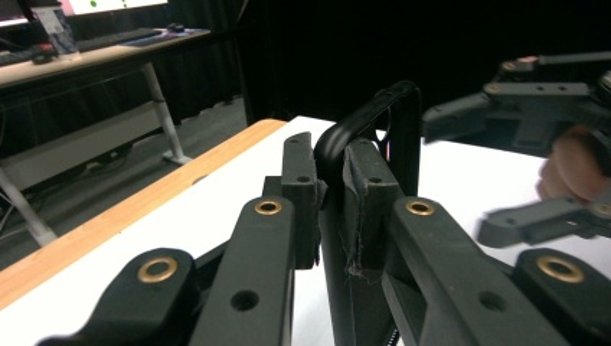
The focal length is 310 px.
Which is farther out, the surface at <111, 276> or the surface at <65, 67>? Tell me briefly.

It's the surface at <65, 67>.

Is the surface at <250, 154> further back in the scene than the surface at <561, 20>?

No.

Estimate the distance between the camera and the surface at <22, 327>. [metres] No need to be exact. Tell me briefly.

It's about 0.29 metres away.

